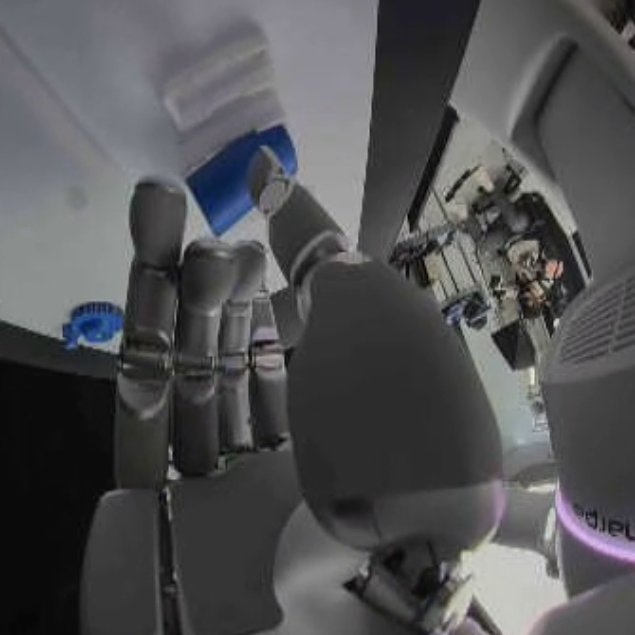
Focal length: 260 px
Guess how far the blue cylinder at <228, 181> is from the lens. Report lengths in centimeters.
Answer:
12.3 cm
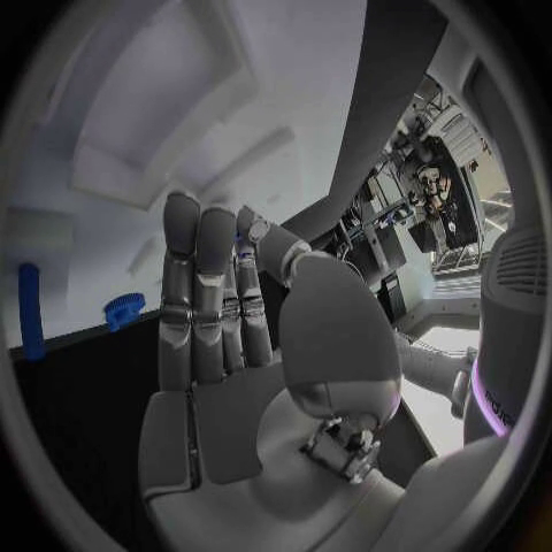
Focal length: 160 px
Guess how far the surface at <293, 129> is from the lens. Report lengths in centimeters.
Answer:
8.7 cm
